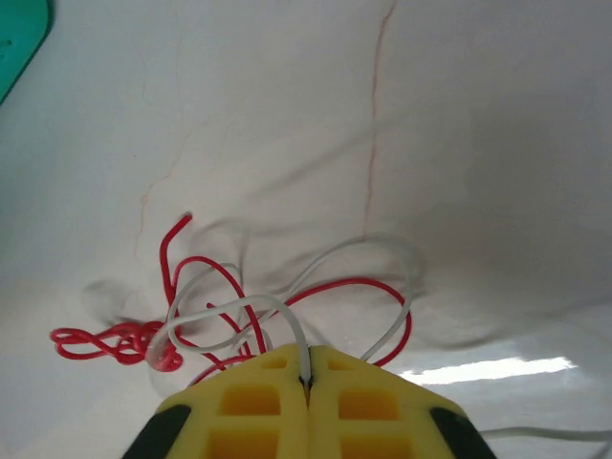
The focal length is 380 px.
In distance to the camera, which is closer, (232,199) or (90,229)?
(232,199)

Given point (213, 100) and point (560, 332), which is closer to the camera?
point (560, 332)

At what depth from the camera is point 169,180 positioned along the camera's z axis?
0.508 ft

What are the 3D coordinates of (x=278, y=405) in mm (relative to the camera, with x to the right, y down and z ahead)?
(-5, 33, 70)

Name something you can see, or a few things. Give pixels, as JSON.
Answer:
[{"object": "white cable", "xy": [244, 302]}]

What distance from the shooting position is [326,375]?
7.5 cm

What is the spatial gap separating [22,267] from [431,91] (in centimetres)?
25.6

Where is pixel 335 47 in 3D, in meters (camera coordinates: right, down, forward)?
(0.009, -0.054, 0.111)

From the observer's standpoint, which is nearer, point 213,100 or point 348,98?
point 348,98

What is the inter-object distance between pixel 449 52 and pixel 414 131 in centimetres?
2.1

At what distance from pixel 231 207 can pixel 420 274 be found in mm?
72

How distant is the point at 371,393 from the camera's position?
0.072m

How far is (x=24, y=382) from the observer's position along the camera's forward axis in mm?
269

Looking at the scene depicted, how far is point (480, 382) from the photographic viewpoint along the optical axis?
0.365ft

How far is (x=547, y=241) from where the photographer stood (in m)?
0.095

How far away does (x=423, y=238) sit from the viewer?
110 millimetres

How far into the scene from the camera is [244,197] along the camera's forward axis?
5.45 inches

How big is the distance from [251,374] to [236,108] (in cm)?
9.2
